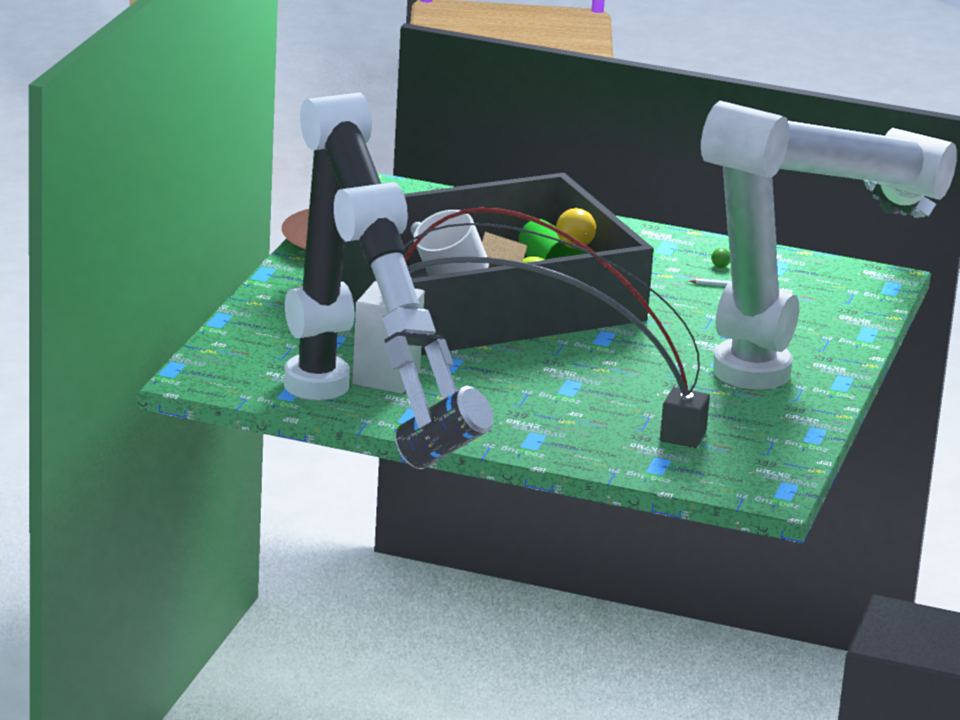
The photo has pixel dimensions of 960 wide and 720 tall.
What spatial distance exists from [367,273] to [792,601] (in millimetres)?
1278

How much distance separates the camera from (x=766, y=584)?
19.059 ft

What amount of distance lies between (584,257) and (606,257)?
0.036m

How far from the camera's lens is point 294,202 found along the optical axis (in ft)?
24.432

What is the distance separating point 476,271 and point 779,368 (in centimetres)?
46.0

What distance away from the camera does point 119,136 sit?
4819mm

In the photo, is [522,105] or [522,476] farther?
[522,105]

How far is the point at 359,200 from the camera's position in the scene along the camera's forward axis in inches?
172.68

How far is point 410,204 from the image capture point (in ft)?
16.590

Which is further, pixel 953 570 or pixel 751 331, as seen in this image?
pixel 953 570

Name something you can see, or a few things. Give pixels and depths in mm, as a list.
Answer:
- can (445, 428): 4290 mm

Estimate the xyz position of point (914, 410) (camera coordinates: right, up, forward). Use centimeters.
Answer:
(73.1, -8.5, 558.5)

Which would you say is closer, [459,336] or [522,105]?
[459,336]

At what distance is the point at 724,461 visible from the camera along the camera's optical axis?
458.4 centimetres

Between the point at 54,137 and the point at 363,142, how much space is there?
1.466 ft

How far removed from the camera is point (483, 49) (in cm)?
556.0

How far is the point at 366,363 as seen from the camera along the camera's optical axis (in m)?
4.708

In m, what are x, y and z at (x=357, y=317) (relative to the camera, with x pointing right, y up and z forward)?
(-0.173, 0.060, 4.682)
